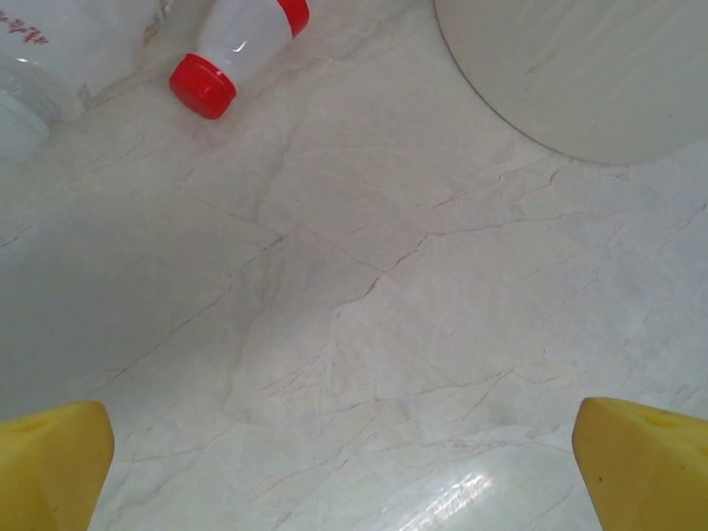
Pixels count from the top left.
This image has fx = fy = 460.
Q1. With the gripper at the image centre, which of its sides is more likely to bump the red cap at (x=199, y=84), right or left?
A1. left

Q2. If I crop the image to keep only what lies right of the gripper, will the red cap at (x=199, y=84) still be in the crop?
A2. no

